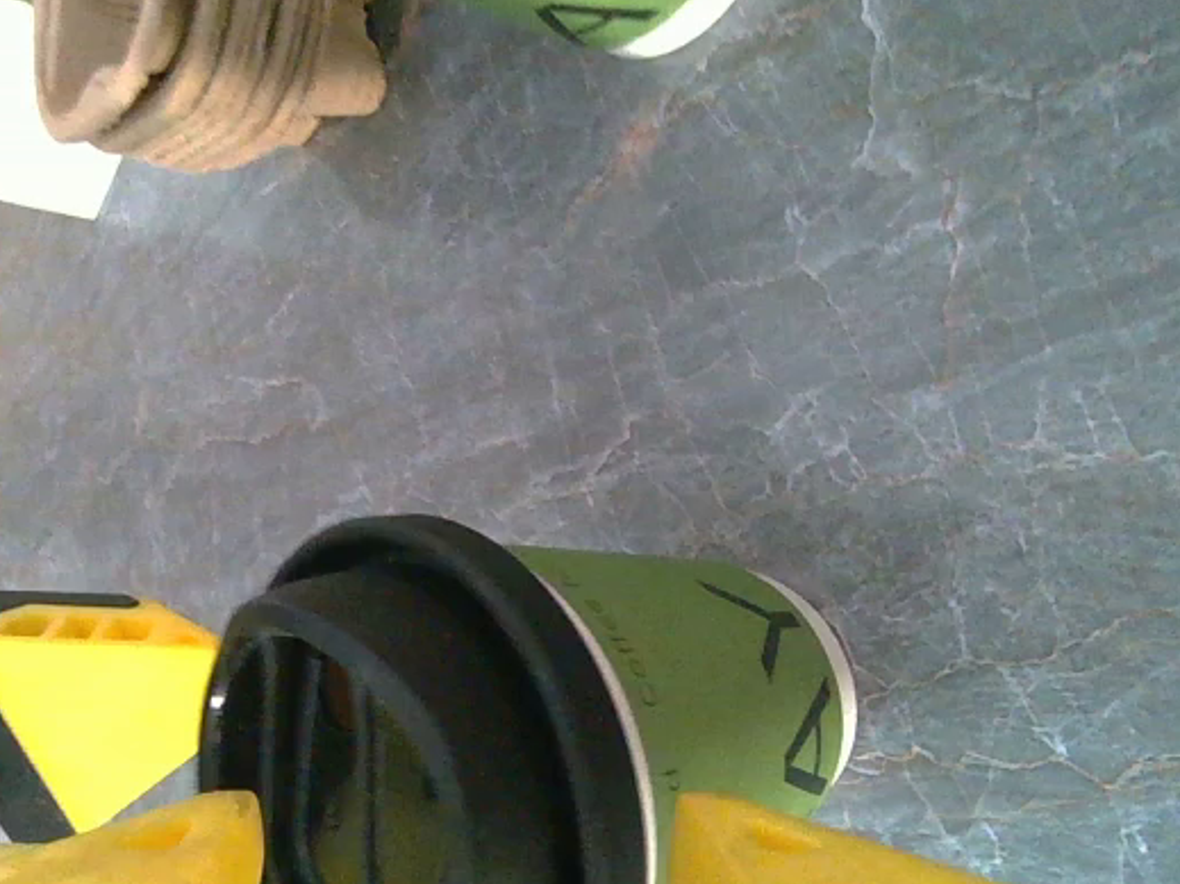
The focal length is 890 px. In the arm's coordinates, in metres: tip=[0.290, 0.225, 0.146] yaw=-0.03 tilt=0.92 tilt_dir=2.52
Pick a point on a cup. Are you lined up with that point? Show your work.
Cup: at (728, 669)
Going straight down, the gripper lands at: (606, 789)
Error right in the picture ≈ -0.009 m (measured parallel to the ground, though from here the point appears right of the landing spot)
Error up in the picture ≈ 0.008 m
Picture right, in the arm's axes = (cos(yaw), sin(yaw)) = (cos(-0.03), sin(-0.03)) = (1.000, -0.030)
Picture up, in the arm's axes = (-sin(yaw), cos(yaw)) = (0.030, 1.000)
Move = error right × picture right + error up × picture up = -0.009 × (1.000, -0.030) + 0.008 × (0.030, 1.000) = (-0.009, 0.008) m
New position = tip + move = (0.290, 0.225) + (-0.009, 0.008) = (0.281, 0.233) m
Distance to move = √((-0.009)² + 0.008²) = 0.012 m
Lined up (within 0.02 m)? 0.012 < 0.02, so yes
